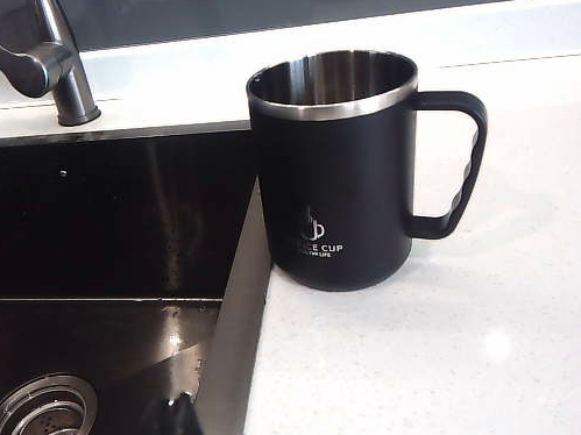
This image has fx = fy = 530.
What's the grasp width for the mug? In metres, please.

About 0.110 m.

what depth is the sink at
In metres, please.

About 0.582 m.

